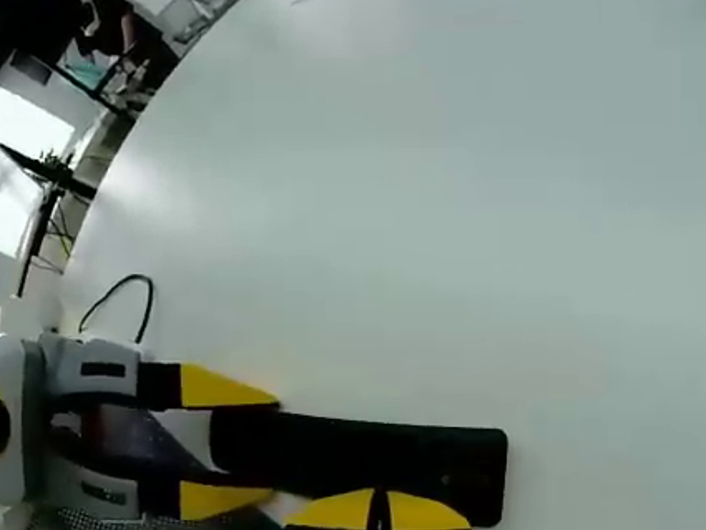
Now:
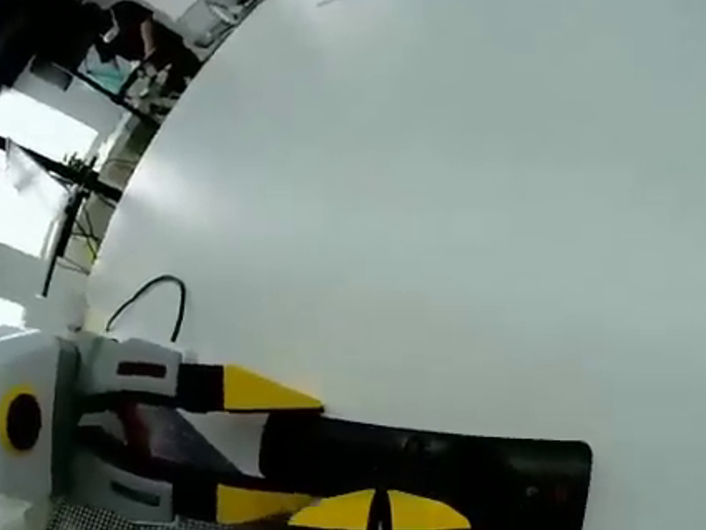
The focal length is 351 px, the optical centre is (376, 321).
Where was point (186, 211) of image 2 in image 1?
[157, 209]
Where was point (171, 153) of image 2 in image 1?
[145, 150]
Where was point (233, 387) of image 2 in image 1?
[190, 385]
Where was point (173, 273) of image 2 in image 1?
[142, 271]
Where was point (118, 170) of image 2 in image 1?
[93, 167]
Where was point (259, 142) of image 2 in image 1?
[230, 138]
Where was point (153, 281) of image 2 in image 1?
[123, 280]
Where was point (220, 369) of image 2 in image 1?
[177, 367]
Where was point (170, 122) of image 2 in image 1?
[144, 118]
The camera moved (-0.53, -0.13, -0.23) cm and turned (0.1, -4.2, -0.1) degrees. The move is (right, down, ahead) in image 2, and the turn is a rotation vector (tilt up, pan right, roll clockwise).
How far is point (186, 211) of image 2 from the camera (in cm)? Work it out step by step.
In image 1: (157, 209)
Lens distortion: too large to triangulate
Depth by eye ~ 33.7 cm
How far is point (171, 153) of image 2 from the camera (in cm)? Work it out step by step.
In image 1: (145, 150)
Lens distortion: too large to triangulate
Depth by eye ~ 46.6 cm
